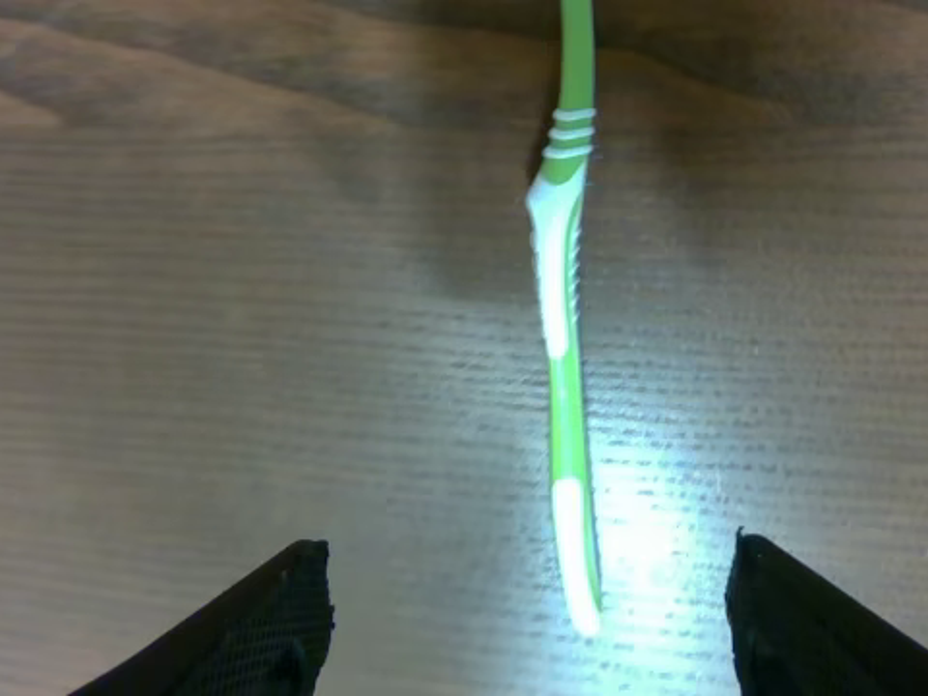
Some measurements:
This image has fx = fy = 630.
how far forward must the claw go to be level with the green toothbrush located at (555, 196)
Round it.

6cm

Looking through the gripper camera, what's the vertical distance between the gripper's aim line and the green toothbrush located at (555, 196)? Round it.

4cm up

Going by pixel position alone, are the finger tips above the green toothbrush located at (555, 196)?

no

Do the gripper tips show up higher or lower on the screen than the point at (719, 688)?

higher

